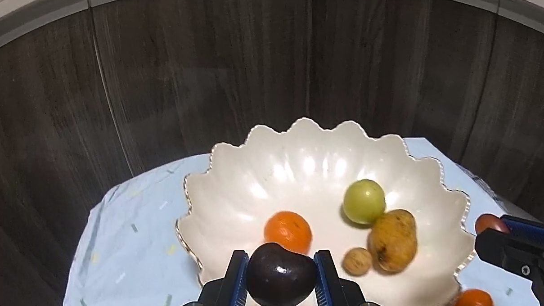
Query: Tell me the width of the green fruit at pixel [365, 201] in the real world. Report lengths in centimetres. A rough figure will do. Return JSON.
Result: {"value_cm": 4}
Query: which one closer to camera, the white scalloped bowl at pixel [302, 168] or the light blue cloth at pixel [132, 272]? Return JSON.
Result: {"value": "light blue cloth"}
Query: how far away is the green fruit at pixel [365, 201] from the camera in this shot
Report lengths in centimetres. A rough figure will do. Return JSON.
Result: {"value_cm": 27}
